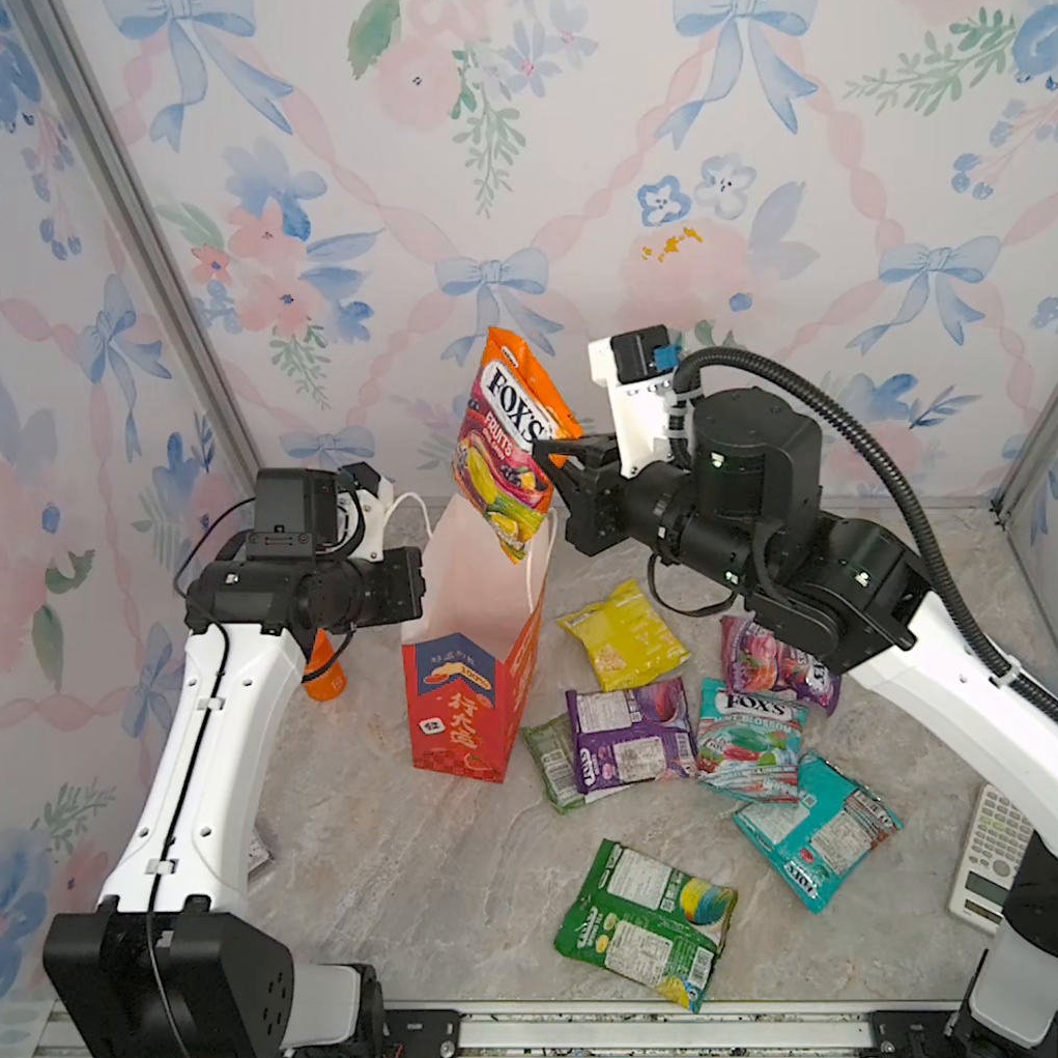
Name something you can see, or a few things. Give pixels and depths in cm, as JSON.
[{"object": "teal Fox's mint blossom bag", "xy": [746, 748], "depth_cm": 92.5}, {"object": "teal candy bag back side", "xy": [815, 846], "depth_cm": 85.7}, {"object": "green candy bag back side", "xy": [660, 928], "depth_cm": 79.9}, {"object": "orange plastic bottle", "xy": [331, 684], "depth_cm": 98.7}, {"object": "purple snack packet back side", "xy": [633, 735], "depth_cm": 94.4}, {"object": "small green snack packet", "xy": [549, 739], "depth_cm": 96.3}]
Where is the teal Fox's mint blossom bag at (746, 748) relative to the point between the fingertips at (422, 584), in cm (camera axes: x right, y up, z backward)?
35.8, -19.6, -13.4
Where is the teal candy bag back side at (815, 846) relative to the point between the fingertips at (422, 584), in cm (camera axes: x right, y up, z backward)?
42.0, -28.9, -6.6
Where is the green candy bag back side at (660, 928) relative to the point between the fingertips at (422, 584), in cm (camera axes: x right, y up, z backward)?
24.4, -35.5, -0.9
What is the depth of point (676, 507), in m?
0.50
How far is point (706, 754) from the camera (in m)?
0.93
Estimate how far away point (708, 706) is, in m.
0.99
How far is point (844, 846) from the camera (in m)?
0.86
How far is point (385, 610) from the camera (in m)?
0.69
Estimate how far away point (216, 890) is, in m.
0.41
